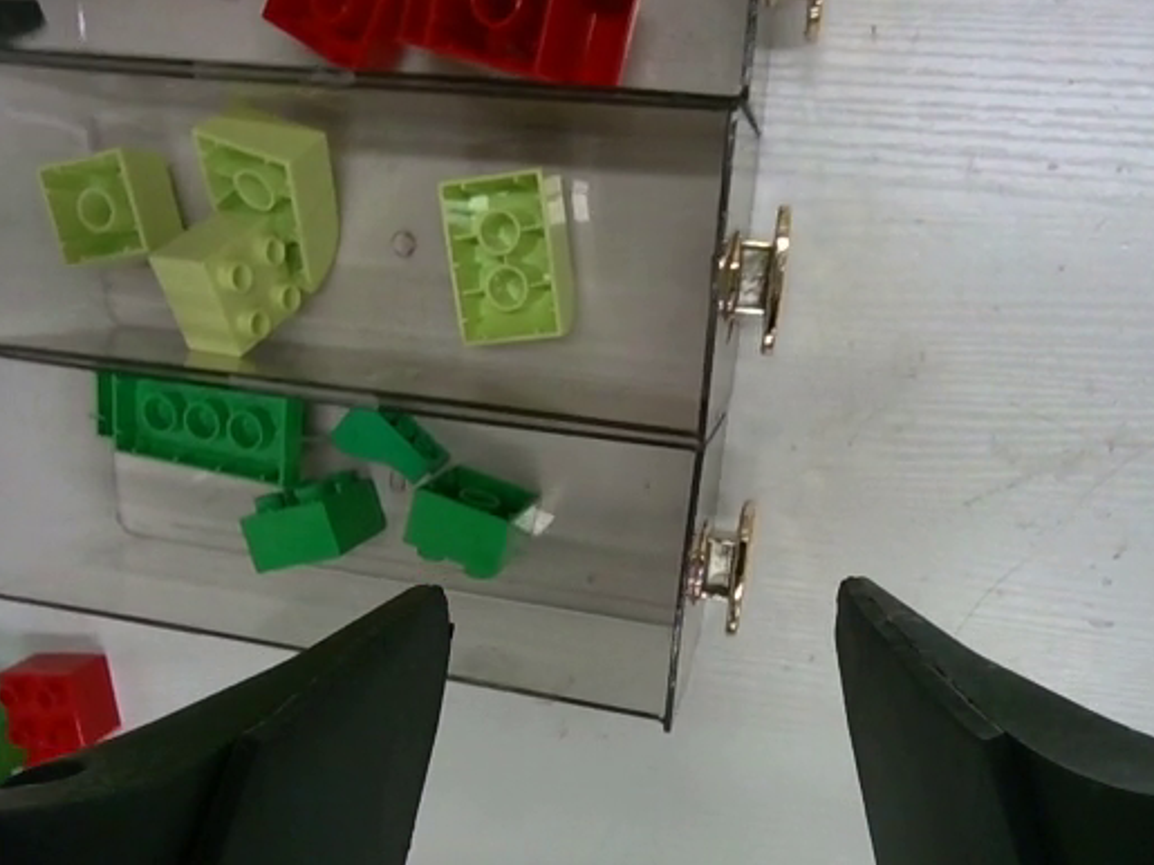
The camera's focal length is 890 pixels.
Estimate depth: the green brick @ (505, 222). around 26 cm
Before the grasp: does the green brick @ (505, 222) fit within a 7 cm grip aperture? yes
